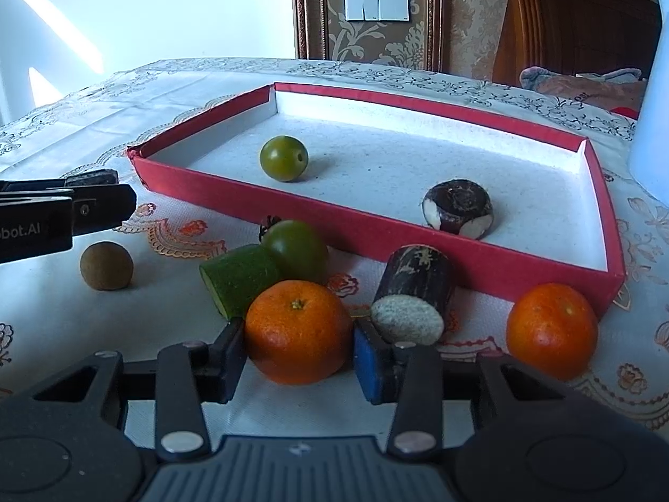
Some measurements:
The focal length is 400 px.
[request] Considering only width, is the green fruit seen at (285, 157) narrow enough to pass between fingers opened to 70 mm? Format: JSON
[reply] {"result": true}
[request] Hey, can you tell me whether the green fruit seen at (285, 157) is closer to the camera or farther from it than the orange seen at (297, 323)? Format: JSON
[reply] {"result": "farther"}
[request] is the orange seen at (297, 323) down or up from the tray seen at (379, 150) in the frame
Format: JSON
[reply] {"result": "down"}
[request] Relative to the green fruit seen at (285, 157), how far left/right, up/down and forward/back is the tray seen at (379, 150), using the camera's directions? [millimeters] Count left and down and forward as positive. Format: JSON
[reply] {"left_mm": -77, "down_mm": -17, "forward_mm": 53}
